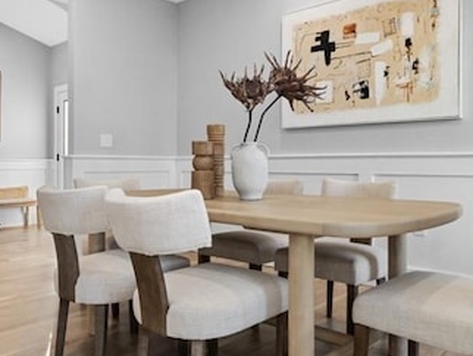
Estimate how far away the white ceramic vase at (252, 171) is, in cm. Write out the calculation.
Edges: (249, 142), (249, 201)
True size ≈ 26.5 cm
Apparent size = 201 − 142 = 59 px
Focal length ≈ 450 px
Distance = focal length × true size / apparent size = 450 × 26.5 / 59 = 202.1 cm
